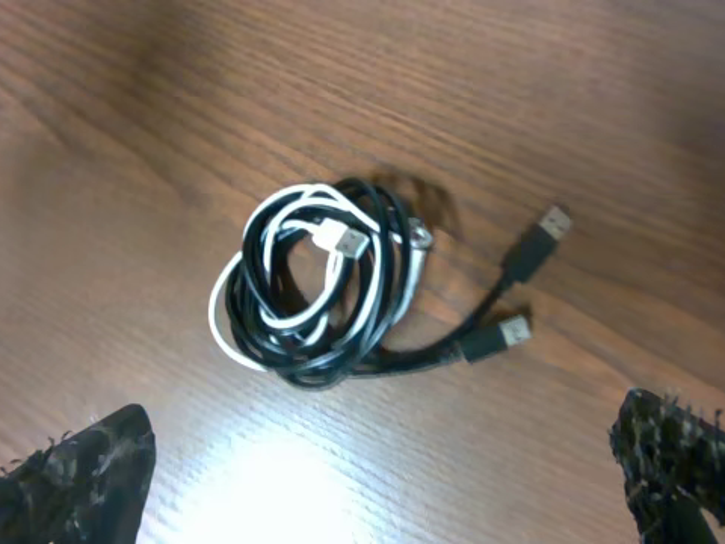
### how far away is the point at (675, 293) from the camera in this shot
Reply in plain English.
Its depth is about 22.4 cm.

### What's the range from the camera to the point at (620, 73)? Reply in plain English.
I'd say 24.4 cm.

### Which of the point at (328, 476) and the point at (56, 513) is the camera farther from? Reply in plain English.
The point at (328, 476) sits farther back.

